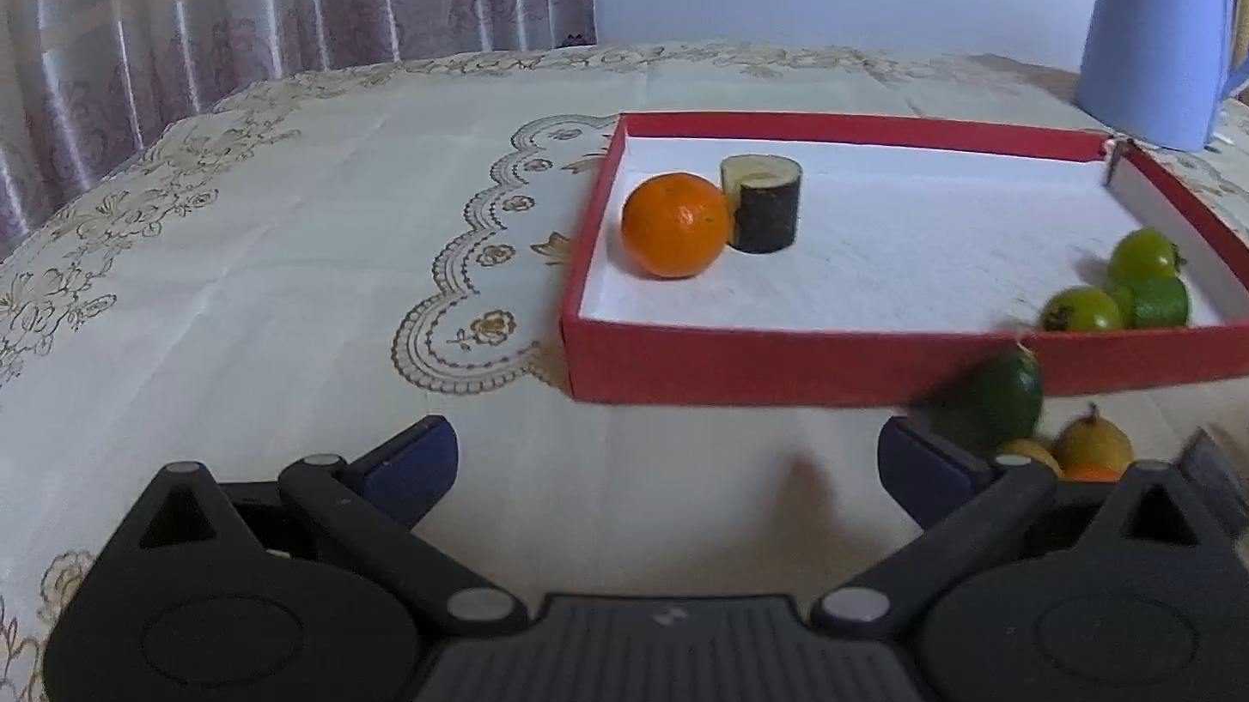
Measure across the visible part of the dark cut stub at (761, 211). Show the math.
Physical size ≈ 4.4 cm
Opposite edges: (761, 154), (761, 254)
Apparent size = 254 - 154 = 100 px
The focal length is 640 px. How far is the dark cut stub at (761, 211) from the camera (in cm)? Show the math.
Distance from the camera = focal length · physical size / apparent size = 640 · 4.4 / 100 = 28.2 cm
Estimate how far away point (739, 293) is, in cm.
25.6
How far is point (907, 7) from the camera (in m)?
1.070
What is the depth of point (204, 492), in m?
0.073
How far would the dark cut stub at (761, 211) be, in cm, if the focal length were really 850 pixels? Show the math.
Distance from the camera = focal length · physical size / apparent size = 850 · 4.4 / 100 = 37.4 cm
